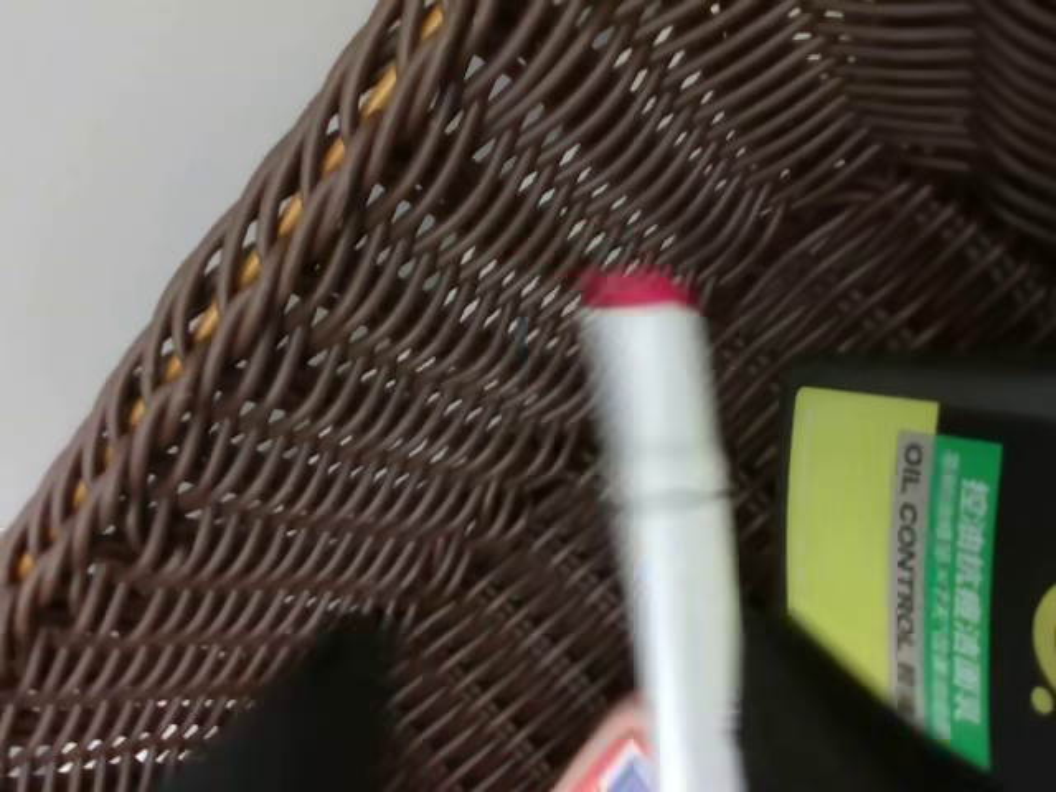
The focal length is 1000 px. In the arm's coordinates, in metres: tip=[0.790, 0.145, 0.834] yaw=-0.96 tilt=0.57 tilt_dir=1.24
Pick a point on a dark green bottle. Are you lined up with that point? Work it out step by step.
Dark green bottle: pixel (924, 596)
Where the gripper would land: (667, 588)
Gap right in the picture: about 0.041 m
Gap up in the picture: about 0.004 m
Picture right, in the arm's axes = (cos(yaw), sin(yaw)) = (cos(-0.96), sin(-0.96)) = (0.574, -0.819)
Picture up, in the arm's axes = (-sin(yaw), cos(yaw)) = (0.819, 0.574)
Move = gap right * picture right + gap up * picture up = 0.041 * (0.574, -0.819) + 0.004 * (0.819, 0.574) = (0.027, -0.031) m
Goal = tip + move = (0.790, 0.145) + (0.027, -0.031) = (0.817, 0.114) m
Distance to move = sqrt(0.027^2 + (-0.031)^2) = 0.041 m
Lined up (within 0.02 m)? 0.041 >= 0.02, so no
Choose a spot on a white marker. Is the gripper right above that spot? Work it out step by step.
White marker: pixel (660, 497)
Where the gripper would land: (667, 588)
Gap right in the picture: about -0.001 m
Gap up in the picture: about 0.016 m
Picture right, in the arm's axes = (cos(yaw), sin(yaw)) = (cos(-0.96), sin(-0.96)) = (0.574, -0.819)
Picture up, in the arm's axes = (-sin(yaw), cos(yaw)) = (0.819, 0.574)
Move = gap right * picture right + gap up * picture up = -0.001 * (0.574, -0.819) + 0.016 * (0.819, 0.574) = (0.013, 0.010) m
Goal = tip + move = (0.790, 0.145) + (0.013, 0.010) = (0.803, 0.155) m
Distance to move = sqrt(0.013^2 + 0.010^2) = 0.016 m
Lined up (within 0.02 m)? 0.016 < 0.02, so yes
